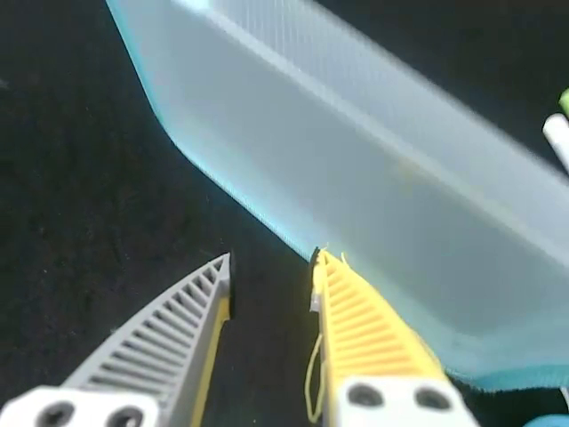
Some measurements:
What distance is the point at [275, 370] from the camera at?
0.198 m
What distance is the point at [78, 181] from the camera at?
0.246 m
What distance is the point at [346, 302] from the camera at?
0.111 m
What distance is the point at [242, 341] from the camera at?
0.204 m
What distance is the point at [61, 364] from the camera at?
0.200 m
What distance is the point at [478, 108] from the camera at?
0.271 m
